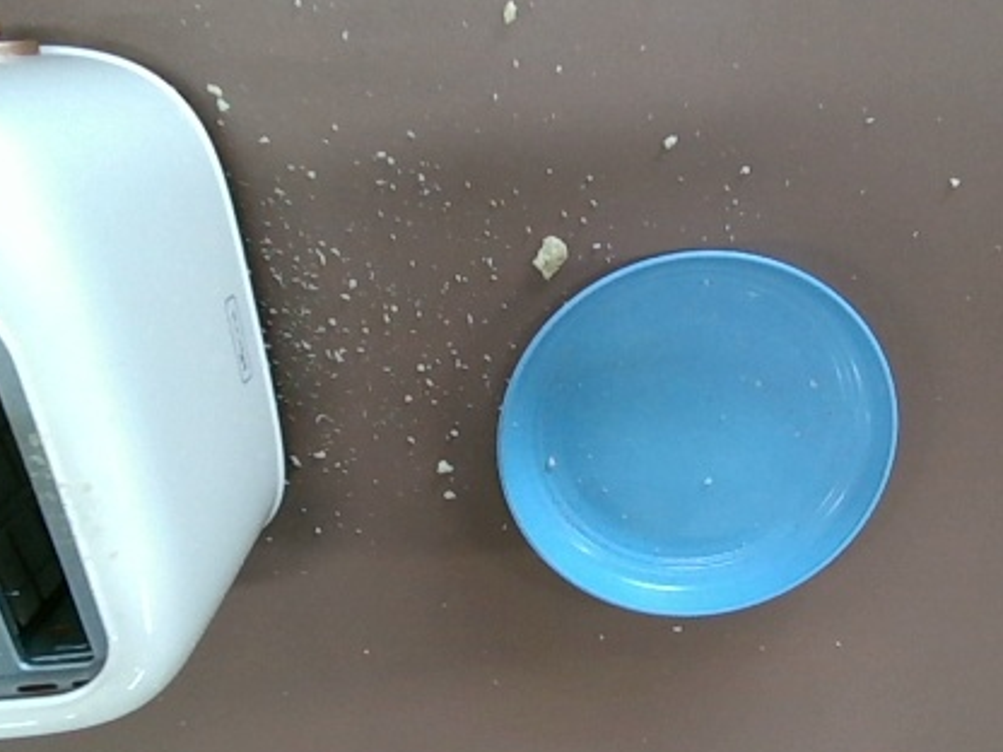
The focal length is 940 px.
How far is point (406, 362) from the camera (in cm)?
45.3
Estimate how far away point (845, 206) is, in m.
0.438
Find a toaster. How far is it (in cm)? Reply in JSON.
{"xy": [59, 379], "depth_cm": 27.8}
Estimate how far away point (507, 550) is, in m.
0.504
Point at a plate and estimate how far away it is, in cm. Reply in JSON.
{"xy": [698, 435], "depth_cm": 47.8}
